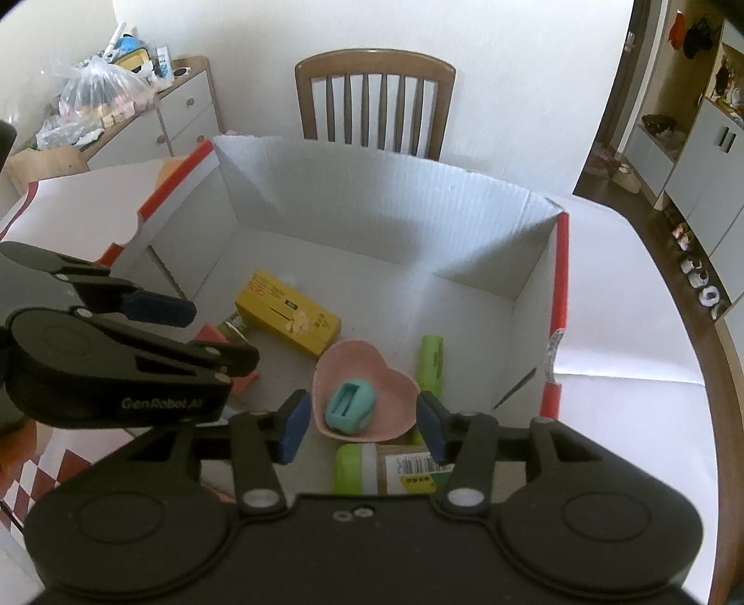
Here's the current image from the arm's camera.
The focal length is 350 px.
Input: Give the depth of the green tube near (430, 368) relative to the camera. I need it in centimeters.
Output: Looks like 23.3 centimeters.
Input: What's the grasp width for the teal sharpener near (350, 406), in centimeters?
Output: That'd be about 2.8 centimeters.
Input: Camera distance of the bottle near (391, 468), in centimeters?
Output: About 17.5 centimeters.
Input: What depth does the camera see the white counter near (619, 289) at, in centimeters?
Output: Its depth is about 30.3 centimeters.
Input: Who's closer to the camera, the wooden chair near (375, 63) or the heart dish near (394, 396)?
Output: The heart dish is closer to the camera.
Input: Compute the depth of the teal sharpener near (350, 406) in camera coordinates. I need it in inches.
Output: Around 8.4 inches.
